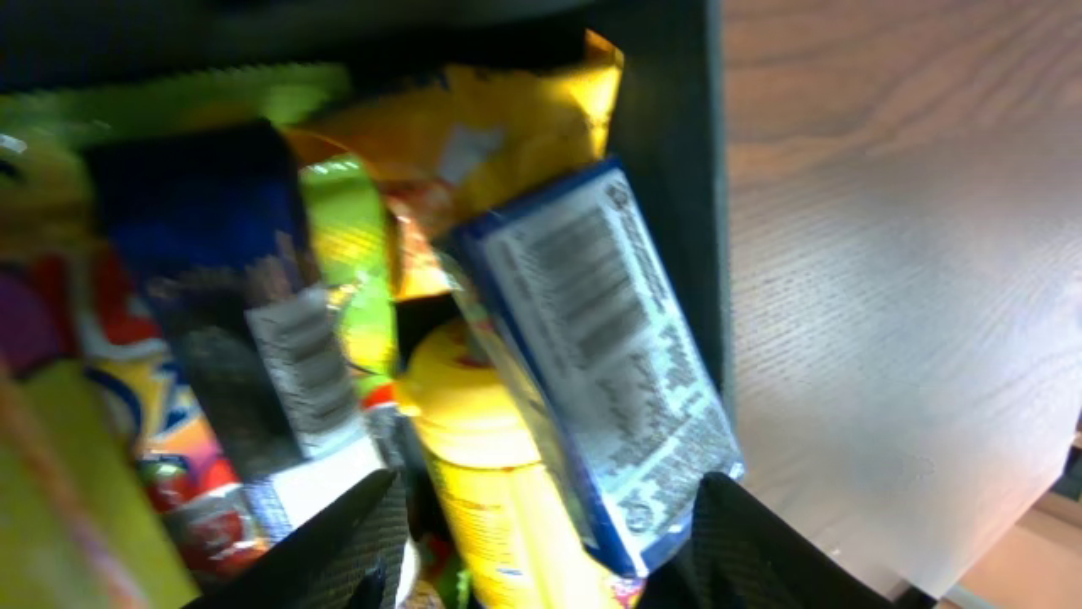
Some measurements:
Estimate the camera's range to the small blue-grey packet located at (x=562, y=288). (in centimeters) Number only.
9.8

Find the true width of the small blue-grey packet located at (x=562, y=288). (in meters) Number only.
0.038

